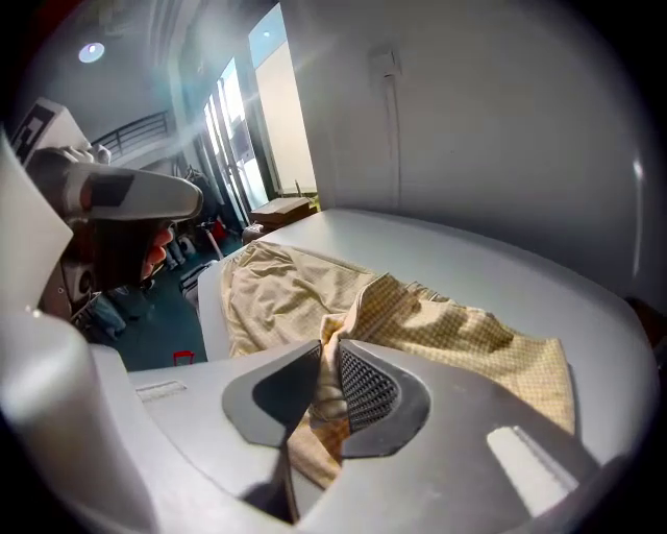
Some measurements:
range to the cloth at pixel <303, 297>: 244mm
